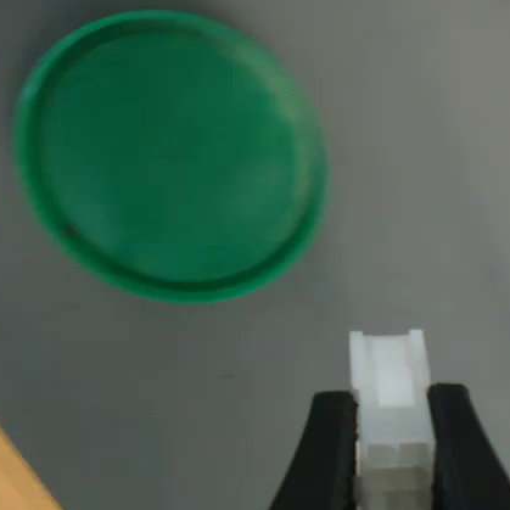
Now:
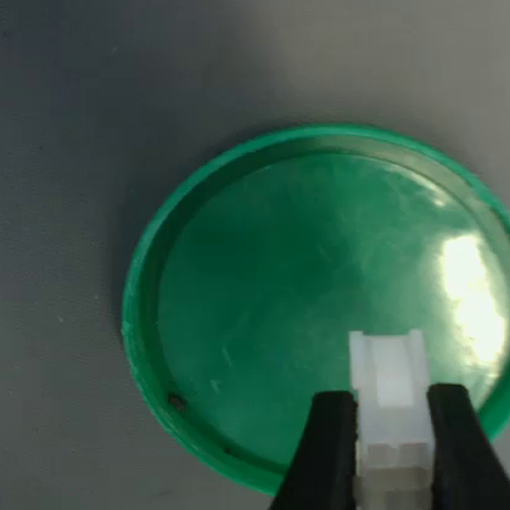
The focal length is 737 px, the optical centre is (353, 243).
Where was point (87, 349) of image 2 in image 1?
[3, 195]
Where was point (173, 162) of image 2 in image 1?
[46, 48]
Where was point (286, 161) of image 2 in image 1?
[124, 41]
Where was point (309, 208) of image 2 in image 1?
[147, 77]
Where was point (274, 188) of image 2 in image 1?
[119, 62]
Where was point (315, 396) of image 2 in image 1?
on the gripper
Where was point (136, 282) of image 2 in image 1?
[28, 138]
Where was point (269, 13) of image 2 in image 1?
out of view
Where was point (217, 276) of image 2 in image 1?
[87, 133]
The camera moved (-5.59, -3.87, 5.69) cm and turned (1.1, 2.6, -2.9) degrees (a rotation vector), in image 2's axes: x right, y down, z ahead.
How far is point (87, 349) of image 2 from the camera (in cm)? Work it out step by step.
Match in image 1: (3, 195)
Lens distortion: small
Without the rotation = (3, 195) rotated by (-1.1, -2.6, 2.9) degrees = (-36, 189)
Shift in y = 189 - 349 = -160 px
Pixels from centre = 189 - 243 = -54 px
Depth = (focal length · move down - pixels from centre · move ahead) / shift = (737 · (-3.87) - (-54) · 5.69) / (-160) = (-2852.19 - (-307.26)) / (-160) = -2544.93 / (-160) = 15.9 cm
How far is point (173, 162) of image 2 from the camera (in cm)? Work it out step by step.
Match in image 1: (46, 48)
Lens distortion: small
Without the rotation = (46, 48) rotated by (-1.1, -2.6, 2.9) degrees = (18, 43)
Shift in x = 18 - 173 = -155 px
Pixels from centre = 18 - 353 = -335 px
Depth = (focal length · move right - pixels from centre · move ahead) / shift = (737 · (-5.59) - (-335) · 5.69) / (-155) = (-4119.83 - (-1906.15)) / (-155) = -2213.68 / (-155) = 14.3 cm
